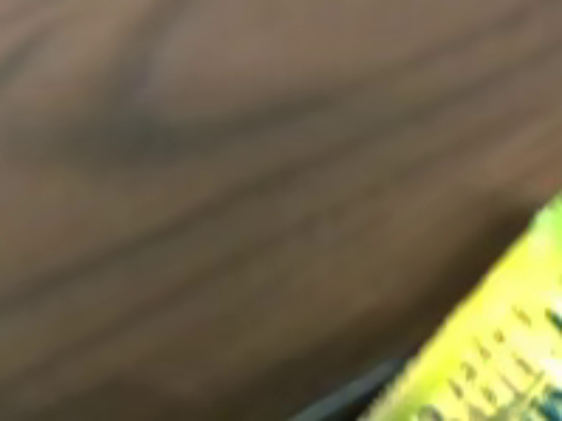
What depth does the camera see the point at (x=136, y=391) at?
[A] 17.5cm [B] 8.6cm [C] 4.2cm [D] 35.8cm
A
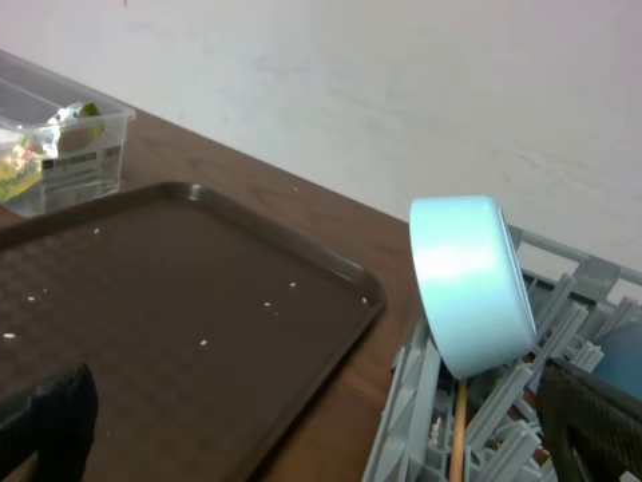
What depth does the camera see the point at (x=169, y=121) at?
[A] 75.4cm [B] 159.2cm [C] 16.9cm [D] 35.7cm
A
